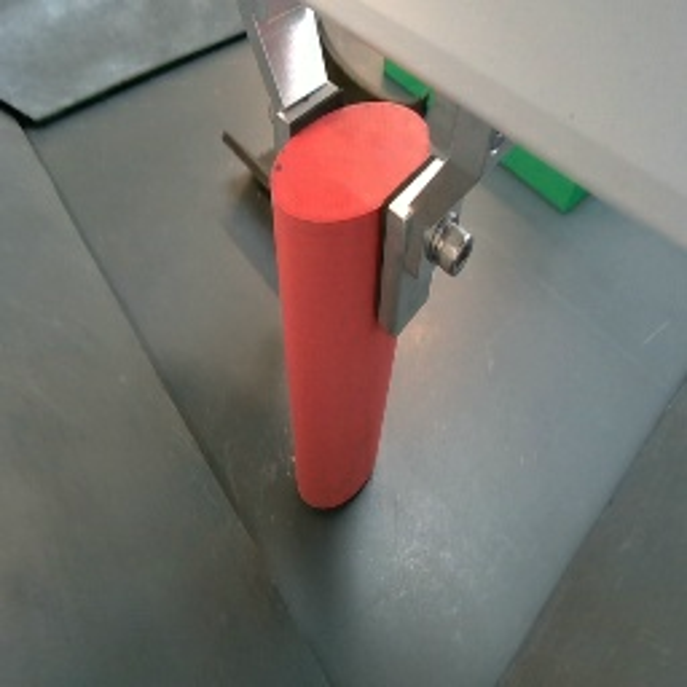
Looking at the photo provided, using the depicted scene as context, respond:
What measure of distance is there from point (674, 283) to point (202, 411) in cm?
35.2

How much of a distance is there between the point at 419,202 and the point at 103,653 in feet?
0.494

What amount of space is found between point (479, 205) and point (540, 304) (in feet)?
0.290

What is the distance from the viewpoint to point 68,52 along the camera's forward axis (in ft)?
1.341

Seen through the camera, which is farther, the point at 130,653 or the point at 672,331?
the point at 672,331

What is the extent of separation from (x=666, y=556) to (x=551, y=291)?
16.0cm

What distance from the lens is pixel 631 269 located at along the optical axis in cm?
32.2

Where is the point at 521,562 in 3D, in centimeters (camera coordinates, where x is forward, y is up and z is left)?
(22.0, -8.7, -9.9)

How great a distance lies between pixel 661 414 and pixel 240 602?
266mm

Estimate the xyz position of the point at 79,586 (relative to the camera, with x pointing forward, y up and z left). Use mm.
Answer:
(149, -66, 92)

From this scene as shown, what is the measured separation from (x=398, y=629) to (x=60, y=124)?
44.8 centimetres

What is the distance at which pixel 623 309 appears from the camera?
0.993 feet

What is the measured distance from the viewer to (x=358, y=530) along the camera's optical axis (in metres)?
0.228

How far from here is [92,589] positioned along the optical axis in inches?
5.98

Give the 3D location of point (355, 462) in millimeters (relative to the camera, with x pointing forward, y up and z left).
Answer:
(200, -43, -9)

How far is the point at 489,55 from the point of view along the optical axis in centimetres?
7.2

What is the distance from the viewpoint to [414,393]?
268 mm

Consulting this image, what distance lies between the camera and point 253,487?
238 mm

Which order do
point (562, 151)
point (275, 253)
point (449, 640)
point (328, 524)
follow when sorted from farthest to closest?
point (275, 253) > point (328, 524) > point (449, 640) > point (562, 151)

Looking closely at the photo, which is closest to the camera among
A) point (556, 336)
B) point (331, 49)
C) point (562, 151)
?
point (562, 151)

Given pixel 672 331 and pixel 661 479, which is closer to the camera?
pixel 661 479

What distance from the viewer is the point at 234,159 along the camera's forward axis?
14.98 inches

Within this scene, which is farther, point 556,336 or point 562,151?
point 556,336
